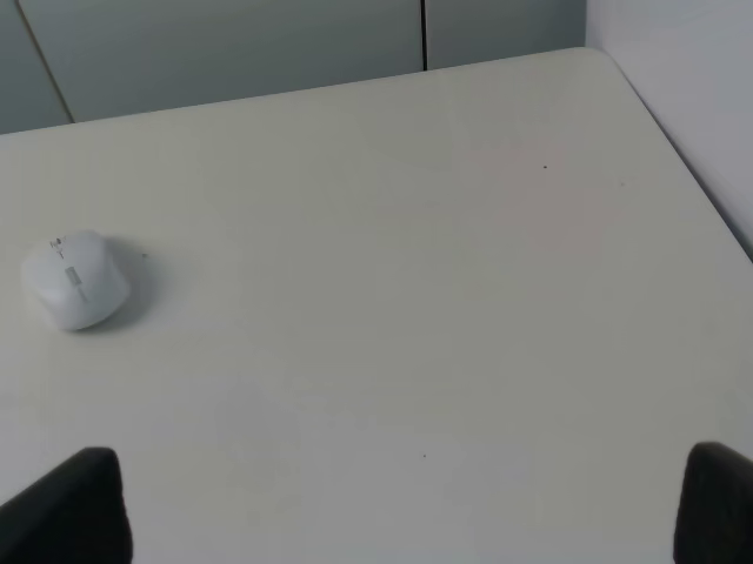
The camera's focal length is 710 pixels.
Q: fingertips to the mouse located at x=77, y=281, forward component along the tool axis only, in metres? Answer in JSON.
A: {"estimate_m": 0.341}
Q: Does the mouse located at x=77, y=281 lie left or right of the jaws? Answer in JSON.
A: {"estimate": "left"}
